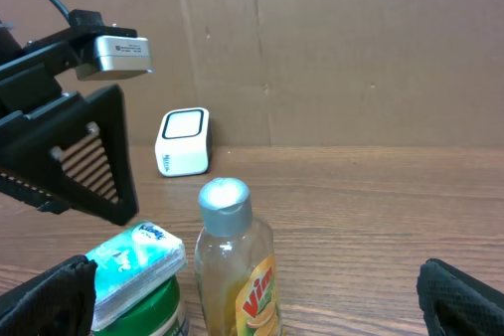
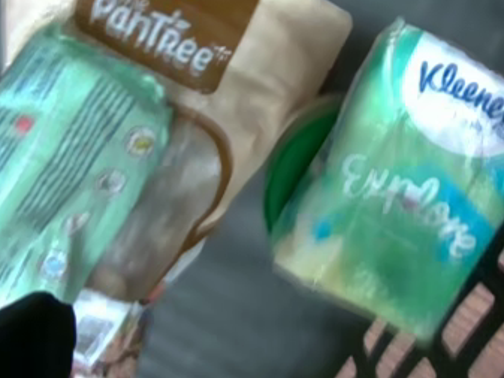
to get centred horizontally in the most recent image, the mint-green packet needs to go left.
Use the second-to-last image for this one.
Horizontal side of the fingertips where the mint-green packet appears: left
